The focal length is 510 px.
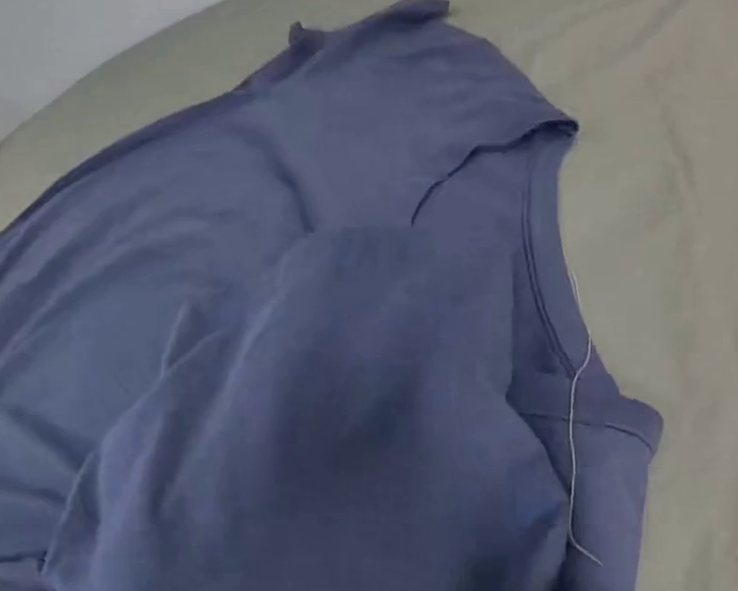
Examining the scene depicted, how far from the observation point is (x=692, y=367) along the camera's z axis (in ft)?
0.520

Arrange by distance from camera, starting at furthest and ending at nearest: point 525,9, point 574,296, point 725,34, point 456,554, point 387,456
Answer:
point 525,9
point 725,34
point 574,296
point 387,456
point 456,554

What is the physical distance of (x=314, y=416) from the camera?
0.170 meters

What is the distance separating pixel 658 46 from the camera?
327mm

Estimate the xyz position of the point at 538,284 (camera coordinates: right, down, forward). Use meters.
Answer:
(0.069, -0.006, 0.203)

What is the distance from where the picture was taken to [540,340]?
7.23 inches

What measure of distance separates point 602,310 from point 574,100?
173mm

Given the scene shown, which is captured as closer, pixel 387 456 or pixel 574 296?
pixel 387 456

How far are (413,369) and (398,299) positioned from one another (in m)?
0.034

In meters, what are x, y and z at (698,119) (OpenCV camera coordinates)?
(0.187, -0.118, 0.254)

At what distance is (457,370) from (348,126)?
22.7 centimetres

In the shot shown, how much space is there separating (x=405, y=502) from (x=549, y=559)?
0.048 m

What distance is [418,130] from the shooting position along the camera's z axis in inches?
12.34

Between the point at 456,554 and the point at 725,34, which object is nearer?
the point at 456,554

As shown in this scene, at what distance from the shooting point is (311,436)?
0.166 meters

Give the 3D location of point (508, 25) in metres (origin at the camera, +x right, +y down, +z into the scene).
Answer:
(0.105, -0.242, 0.403)

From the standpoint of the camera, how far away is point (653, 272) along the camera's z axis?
7.54 inches

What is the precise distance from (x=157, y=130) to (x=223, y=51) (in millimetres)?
185

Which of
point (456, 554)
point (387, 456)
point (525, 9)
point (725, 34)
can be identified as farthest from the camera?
point (525, 9)

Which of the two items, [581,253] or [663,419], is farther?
[581,253]

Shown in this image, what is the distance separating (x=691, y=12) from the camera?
0.367 meters

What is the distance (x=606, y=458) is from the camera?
0.142 m

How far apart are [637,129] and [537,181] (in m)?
0.077
